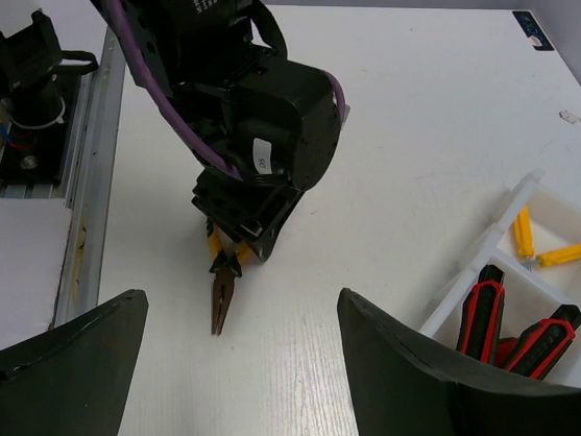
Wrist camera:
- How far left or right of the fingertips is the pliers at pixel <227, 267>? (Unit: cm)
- Probably 2.8 centimetres to the left.
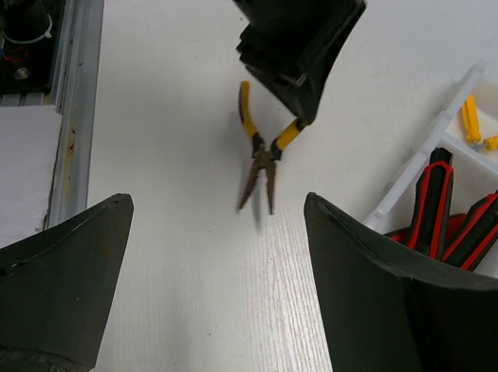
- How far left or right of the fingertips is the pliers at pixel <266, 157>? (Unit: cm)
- Probably 4.2 centimetres to the right.
